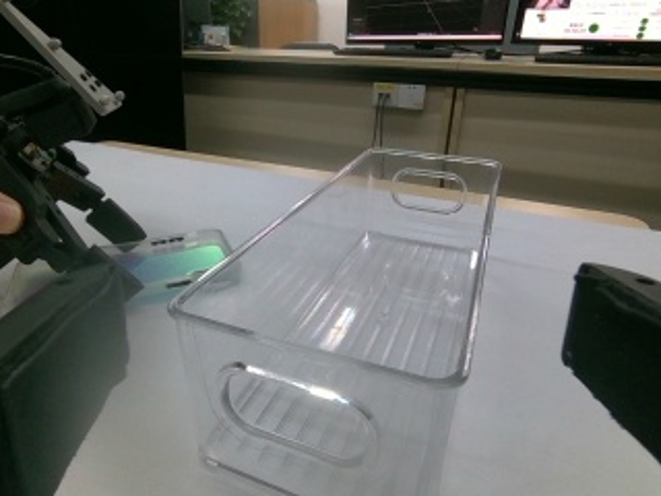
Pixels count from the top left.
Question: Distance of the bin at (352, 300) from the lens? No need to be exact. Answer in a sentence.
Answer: From where the picture was taken, the bin at (352, 300) is about 29 centimeters away.

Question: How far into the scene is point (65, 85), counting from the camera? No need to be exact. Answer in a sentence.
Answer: Point (65, 85) sits 24 centimeters from the camera.

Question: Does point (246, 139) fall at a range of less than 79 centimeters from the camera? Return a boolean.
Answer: false

